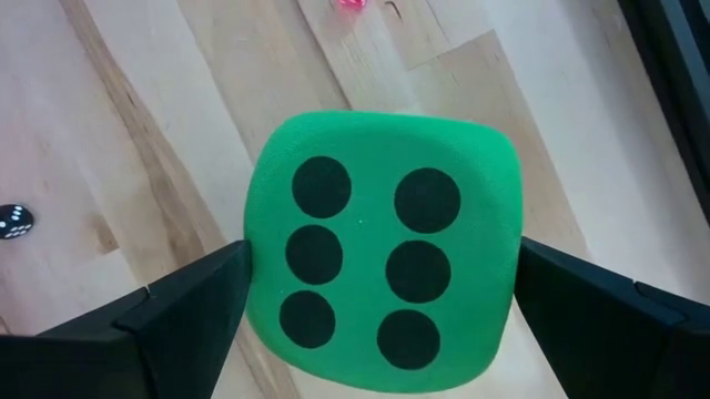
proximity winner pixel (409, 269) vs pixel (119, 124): Pixel (409, 269).
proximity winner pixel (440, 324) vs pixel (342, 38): Pixel (440, 324).
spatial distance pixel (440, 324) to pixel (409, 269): 1.7 cm.
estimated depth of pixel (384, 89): 17.3 cm.
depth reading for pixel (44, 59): 18.6 cm.
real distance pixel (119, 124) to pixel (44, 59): 5.1 cm.
